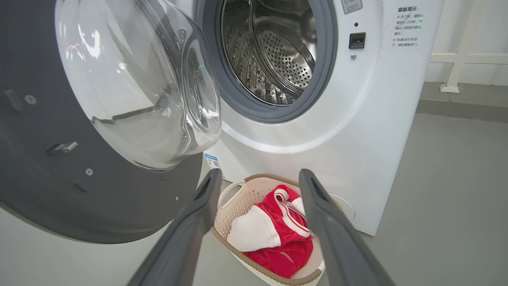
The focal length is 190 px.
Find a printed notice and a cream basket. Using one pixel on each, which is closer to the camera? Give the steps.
Printed notice: at (408, 23), depth ≈ 23.7 cm
Cream basket: at (260, 184), depth ≈ 57.9 cm
Comparison: 23.7 < 57.9
Closer to the camera: printed notice
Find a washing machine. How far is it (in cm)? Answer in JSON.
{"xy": [268, 85], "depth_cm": 71.1}
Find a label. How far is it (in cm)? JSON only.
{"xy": [212, 160], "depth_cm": 73.1}
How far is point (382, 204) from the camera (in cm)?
40.9
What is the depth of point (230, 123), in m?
0.574
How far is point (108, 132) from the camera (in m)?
0.210
